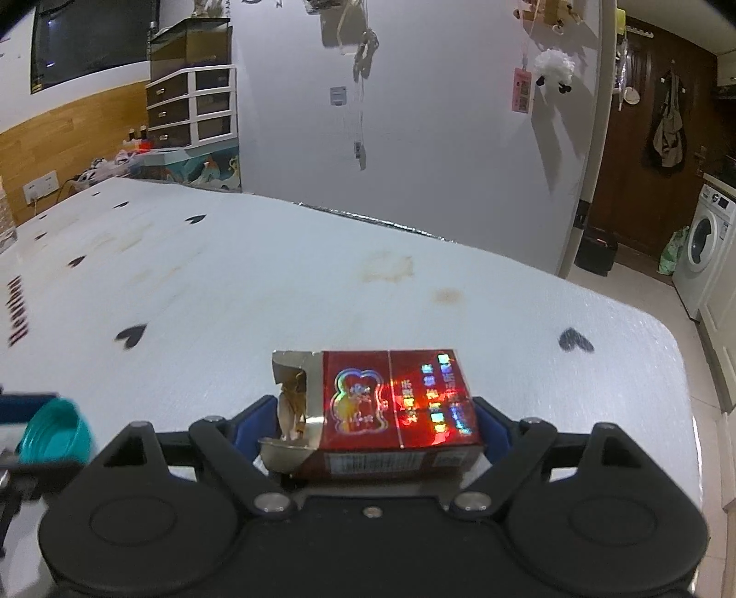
**Looking at this photo, what's the depth of the spot at (x=202, y=388)? Report lengths in cm.**
The depth is 17.3 centimetres.

**Say the depth of the spot at (x=427, y=268). Report lengths in cm.**
The camera is 28.0 centimetres from the spot at (x=427, y=268).

**Quick check: how far is the spot at (x=202, y=388) from the spot at (x=427, y=268)? Report lengths in cm.**
About 19.5 centimetres apart.

